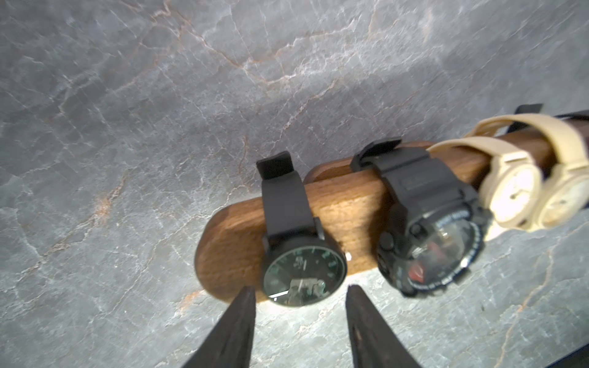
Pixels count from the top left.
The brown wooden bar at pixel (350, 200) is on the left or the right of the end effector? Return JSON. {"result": "right"}
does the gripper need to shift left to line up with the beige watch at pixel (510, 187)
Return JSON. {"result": false}
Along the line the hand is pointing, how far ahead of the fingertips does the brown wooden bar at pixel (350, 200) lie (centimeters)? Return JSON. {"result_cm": 2}
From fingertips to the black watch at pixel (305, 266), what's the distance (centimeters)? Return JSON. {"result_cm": 2}
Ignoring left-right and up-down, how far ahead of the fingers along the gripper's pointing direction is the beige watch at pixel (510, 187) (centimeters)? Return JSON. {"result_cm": 2}
